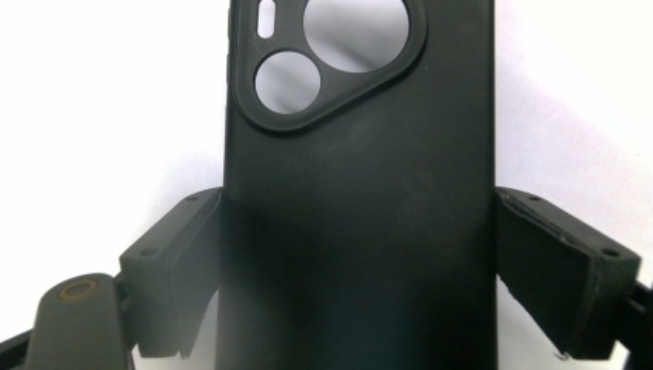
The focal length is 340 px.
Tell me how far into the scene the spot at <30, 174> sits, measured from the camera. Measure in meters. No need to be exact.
0.12 m.

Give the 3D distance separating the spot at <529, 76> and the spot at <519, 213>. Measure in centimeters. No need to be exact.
Roughly 7 cm in a straight line.

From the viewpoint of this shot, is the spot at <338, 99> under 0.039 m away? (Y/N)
N

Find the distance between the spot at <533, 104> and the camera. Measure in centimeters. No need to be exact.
The camera is 12 cm from the spot at <533, 104>.

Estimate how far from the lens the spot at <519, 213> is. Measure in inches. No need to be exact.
3 in from the camera.

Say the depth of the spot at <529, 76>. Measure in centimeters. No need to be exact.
13 cm from the camera.

